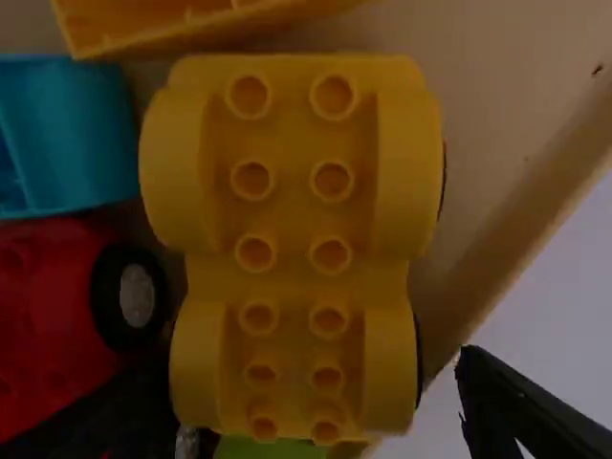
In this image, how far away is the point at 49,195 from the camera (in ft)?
0.272

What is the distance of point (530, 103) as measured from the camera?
91 millimetres

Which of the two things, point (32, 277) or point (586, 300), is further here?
point (586, 300)

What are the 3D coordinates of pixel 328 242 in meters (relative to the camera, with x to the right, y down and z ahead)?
(0.003, 0.002, 0.077)

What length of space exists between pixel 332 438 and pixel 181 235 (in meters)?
0.057

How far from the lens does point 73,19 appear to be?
6.8cm

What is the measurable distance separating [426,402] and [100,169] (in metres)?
0.118

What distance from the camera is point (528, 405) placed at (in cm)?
6.5

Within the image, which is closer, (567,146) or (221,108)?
(221,108)

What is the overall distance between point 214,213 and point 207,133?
0.016 m

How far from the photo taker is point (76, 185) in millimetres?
84

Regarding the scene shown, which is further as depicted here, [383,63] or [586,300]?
[586,300]

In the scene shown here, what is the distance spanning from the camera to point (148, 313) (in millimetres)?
100

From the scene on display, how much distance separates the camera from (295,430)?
87mm

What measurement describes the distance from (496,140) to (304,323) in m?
0.066

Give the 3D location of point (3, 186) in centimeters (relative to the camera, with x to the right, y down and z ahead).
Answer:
(-7.1, -1.1, 8.5)

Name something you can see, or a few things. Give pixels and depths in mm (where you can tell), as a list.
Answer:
- green block [273, 448]
- orange block [191, 20]: 71 mm
- yellow chassis [295, 278]: 80 mm

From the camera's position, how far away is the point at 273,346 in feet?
0.276
